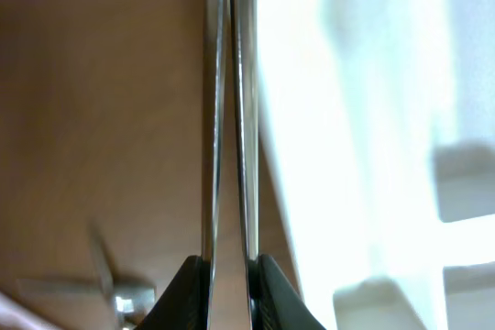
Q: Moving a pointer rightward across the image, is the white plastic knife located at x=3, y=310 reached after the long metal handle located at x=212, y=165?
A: no
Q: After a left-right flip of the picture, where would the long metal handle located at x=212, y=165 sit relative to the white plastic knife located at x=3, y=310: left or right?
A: left
